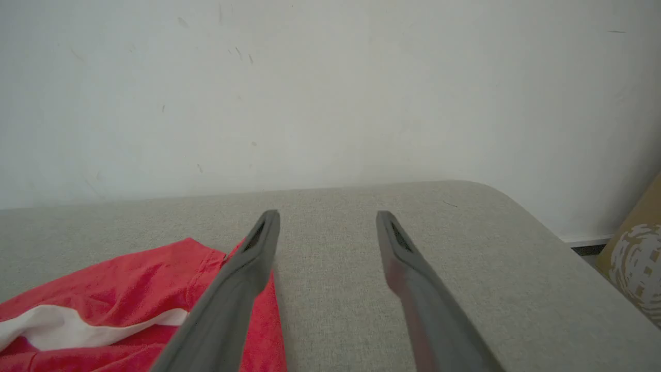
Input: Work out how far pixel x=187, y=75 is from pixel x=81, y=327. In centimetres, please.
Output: Roughly 40.2 centimetres in a straight line.
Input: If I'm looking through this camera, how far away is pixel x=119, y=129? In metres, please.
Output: Somewhere near 0.479 metres.
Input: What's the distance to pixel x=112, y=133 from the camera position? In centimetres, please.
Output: Depth: 48.4 centimetres.
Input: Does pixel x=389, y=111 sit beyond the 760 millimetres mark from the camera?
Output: No
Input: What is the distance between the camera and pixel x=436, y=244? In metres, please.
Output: Close to 0.298 metres.
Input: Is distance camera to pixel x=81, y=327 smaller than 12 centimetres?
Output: No
